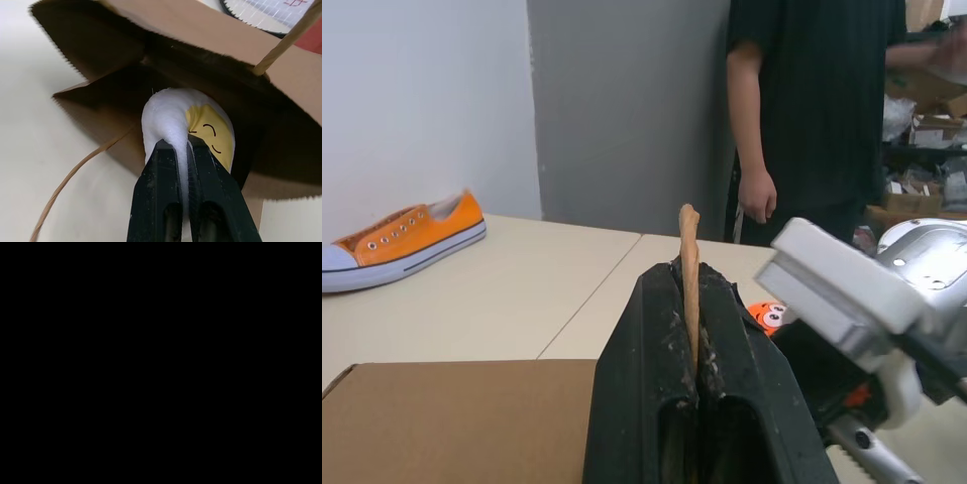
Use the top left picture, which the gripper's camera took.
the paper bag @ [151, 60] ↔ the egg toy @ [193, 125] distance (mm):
142
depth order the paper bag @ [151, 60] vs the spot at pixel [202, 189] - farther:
paper bag @ [151, 60]
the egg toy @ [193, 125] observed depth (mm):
109
